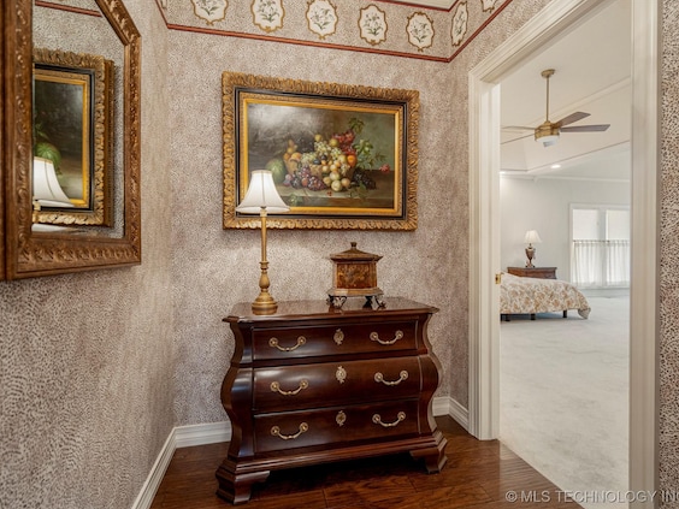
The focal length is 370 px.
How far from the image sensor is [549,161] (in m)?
6.61

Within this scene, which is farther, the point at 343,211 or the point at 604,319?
the point at 604,319

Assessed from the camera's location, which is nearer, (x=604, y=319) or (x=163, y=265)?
(x=163, y=265)

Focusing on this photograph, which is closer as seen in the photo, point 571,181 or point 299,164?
point 299,164

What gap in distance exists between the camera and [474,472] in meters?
1.96

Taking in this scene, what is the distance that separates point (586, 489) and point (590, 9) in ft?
7.17

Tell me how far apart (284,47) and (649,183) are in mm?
2041

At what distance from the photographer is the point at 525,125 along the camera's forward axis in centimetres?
546

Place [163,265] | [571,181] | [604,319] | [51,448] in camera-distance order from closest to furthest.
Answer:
1. [51,448]
2. [163,265]
3. [604,319]
4. [571,181]

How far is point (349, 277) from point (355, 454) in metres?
0.89

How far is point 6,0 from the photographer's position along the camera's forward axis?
2.38ft

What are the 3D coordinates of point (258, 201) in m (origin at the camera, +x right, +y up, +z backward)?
(-0.40, 0.26, -1.86)

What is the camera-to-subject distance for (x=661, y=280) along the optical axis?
48.2 inches

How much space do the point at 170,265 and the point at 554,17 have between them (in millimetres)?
2300

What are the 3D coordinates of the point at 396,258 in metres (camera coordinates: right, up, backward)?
(0.39, -0.02, -2.52)

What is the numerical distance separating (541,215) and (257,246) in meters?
7.59

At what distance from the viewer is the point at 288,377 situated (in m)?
1.81

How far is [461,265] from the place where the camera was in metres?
2.47

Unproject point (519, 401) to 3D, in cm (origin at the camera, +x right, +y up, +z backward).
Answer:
(141, -115, -292)

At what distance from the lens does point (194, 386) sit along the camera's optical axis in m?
2.27

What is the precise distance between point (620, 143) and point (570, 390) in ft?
12.6

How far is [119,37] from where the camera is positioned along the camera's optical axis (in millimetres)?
1362

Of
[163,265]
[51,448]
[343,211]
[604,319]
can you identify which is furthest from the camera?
[604,319]
